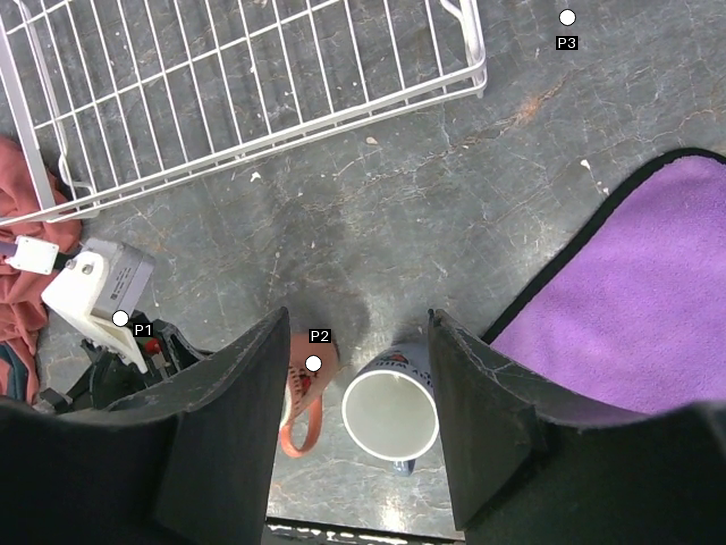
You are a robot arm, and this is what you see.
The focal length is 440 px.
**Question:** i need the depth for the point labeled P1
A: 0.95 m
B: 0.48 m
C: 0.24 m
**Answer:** C

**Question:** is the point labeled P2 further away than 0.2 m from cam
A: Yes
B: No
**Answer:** A

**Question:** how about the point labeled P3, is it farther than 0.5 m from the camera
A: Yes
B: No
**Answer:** B

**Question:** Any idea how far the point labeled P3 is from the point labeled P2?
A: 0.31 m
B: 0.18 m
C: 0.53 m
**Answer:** A

